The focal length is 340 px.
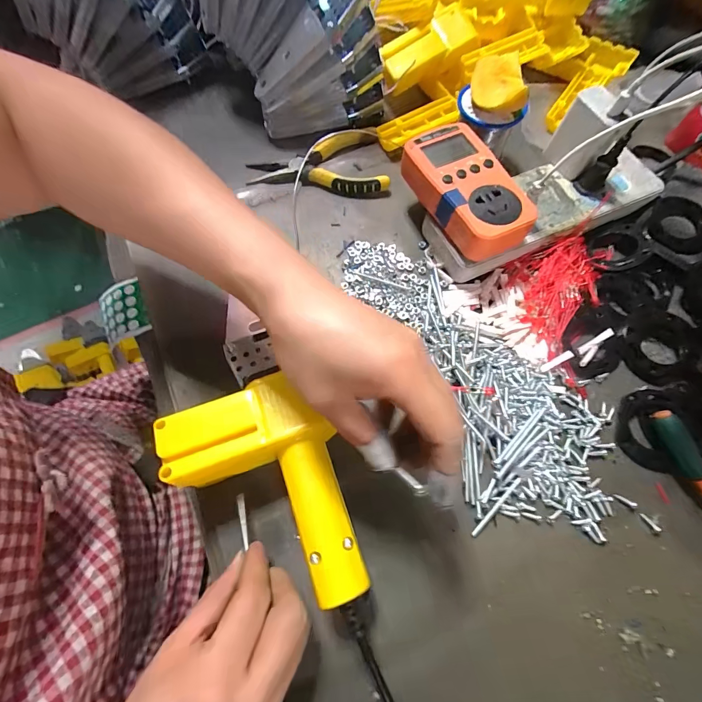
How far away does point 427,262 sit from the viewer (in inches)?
13.03

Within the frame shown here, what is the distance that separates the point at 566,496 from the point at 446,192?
10.06 inches

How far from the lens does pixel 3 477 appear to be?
16.4cm

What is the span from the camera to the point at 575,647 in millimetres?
228

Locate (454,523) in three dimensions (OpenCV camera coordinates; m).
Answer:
(0.076, 0.127, 0.254)

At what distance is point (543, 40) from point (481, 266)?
0.331 meters

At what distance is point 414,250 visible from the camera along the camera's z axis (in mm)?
356

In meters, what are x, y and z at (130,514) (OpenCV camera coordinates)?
(-0.169, 0.125, 0.264)

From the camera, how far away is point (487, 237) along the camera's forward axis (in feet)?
0.890

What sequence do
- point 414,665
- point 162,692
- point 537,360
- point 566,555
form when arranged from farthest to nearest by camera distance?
point 537,360, point 566,555, point 414,665, point 162,692

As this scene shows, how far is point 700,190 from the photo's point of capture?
0.346 metres

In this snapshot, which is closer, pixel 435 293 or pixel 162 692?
pixel 162 692

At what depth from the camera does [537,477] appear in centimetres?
25.9

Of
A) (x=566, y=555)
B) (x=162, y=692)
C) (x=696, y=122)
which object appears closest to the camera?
(x=162, y=692)

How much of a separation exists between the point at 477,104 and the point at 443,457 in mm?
333

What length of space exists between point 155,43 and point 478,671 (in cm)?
65.1

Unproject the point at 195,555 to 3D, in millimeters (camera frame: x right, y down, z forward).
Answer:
(-139, 182, 307)

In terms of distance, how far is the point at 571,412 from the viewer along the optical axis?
0.922 ft

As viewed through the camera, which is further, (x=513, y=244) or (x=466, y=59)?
(x=466, y=59)

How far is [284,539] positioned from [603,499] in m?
0.240

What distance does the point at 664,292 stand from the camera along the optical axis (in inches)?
12.55

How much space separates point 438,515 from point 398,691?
107 mm

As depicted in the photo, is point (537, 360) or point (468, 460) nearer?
point (468, 460)
